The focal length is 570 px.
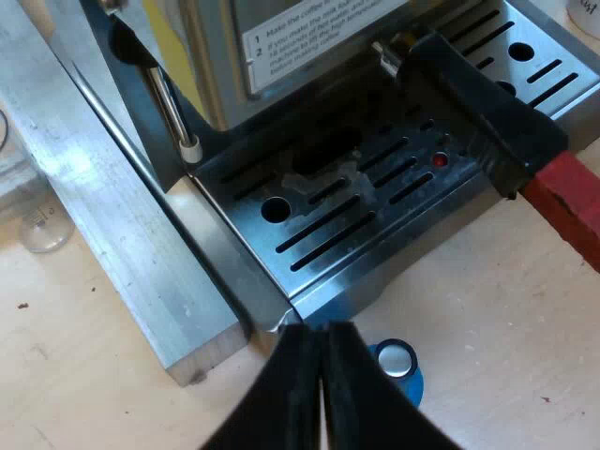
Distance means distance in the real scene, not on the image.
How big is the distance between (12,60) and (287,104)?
0.217m

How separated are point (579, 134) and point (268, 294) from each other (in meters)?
0.251

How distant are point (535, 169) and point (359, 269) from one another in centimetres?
15.5

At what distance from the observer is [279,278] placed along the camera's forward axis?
346mm

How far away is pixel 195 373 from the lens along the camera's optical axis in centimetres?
36.7

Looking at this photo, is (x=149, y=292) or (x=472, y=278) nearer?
(x=149, y=292)

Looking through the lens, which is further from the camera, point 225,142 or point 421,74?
point 225,142

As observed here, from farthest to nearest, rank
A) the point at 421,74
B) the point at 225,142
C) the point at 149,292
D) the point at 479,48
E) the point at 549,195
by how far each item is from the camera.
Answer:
the point at 479,48 > the point at 225,142 > the point at 149,292 > the point at 421,74 > the point at 549,195

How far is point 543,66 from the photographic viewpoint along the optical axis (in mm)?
412

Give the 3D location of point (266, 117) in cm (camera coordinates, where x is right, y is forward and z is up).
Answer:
(-2.8, 39.2, 8.4)

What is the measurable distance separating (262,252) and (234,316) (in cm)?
4.3

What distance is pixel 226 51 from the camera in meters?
0.158

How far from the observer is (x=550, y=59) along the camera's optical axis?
0.414m

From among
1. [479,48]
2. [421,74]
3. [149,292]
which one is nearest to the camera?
[421,74]

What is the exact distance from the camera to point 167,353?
0.332 meters

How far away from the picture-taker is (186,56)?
164 mm

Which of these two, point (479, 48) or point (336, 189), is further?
point (479, 48)

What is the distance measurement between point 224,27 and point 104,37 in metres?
0.141

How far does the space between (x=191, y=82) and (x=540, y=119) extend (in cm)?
13.4

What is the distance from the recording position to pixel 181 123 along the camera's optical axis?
33.2 cm

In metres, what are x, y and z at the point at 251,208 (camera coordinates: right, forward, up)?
(-0.036, 0.369, 0.020)

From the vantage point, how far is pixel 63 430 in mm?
363

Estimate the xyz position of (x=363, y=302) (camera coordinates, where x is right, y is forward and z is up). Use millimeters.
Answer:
(37, 377, -42)
